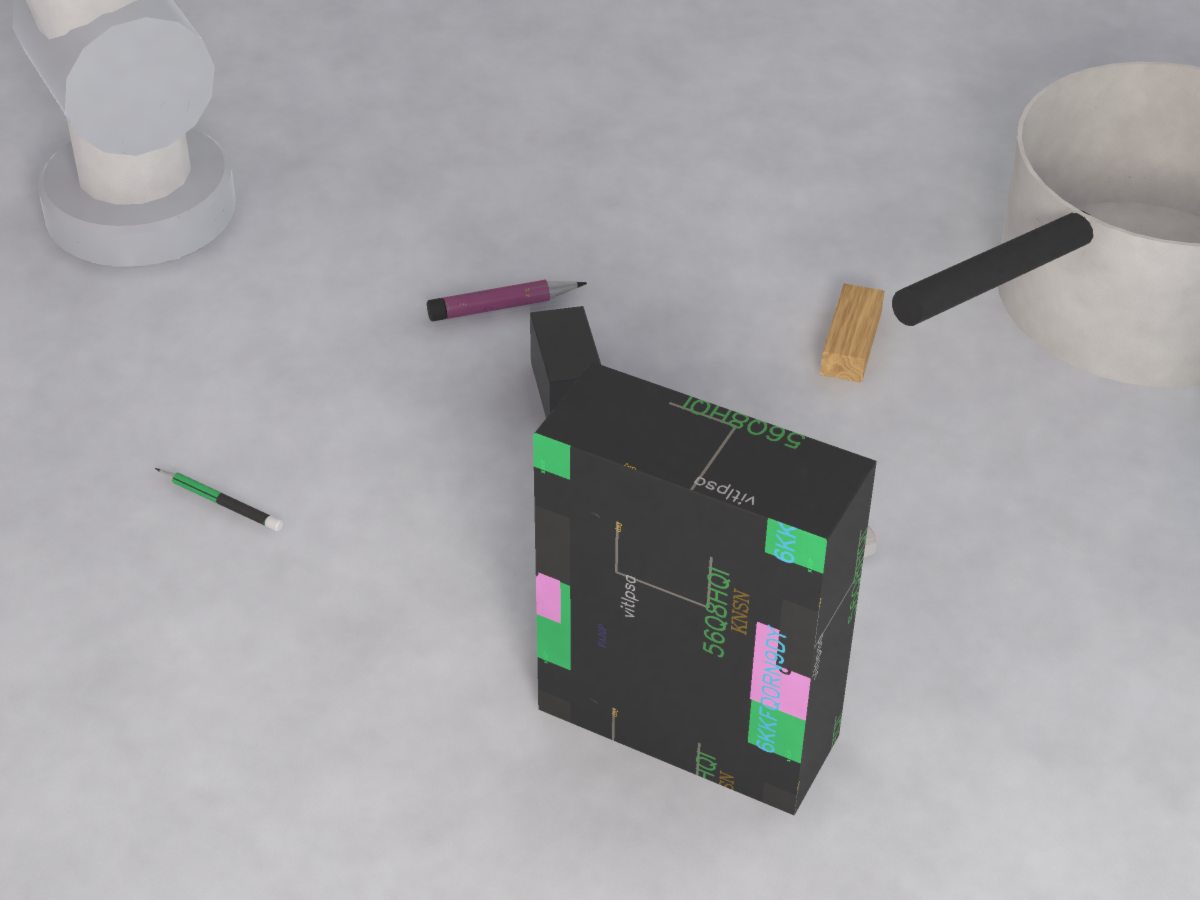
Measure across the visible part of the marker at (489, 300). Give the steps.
Actual size ≈ 10.7 cm
Opposite edges: (428, 311), (586, 283)
Apparent size = sqrt((586 - 428)^2 + (311 - 283)^2) = 160 px
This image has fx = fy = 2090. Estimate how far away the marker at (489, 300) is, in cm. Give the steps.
Depth = focal length * actual size / apparent size = 2090 * 10.7 / 160 = 139.8 cm
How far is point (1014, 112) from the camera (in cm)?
154.8
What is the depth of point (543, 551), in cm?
104.2
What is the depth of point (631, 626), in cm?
104.6
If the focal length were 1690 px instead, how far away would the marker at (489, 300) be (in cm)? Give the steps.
Depth = focal length * actual size / apparent size = 1690 * 10.7 / 160 = 113.0 cm
